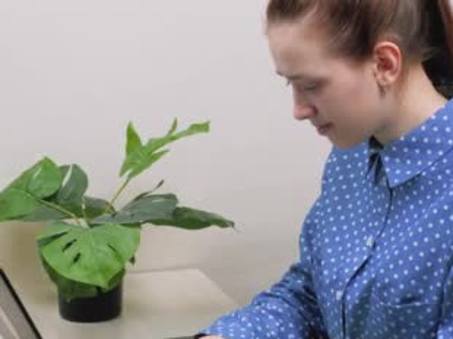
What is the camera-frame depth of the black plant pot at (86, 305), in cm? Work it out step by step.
Opposite edges: (58, 312), (123, 296)
Real size across the line of sight ~ 10.8 cm
Size in pixels = sqrt((123 - 58)**2 + (312 - 296)**2) = 67 px
Focal length ~ 1080 px
Depth = focal length * real size / size in pixels = 1080 * 10.8 / 67 = 174.1 cm
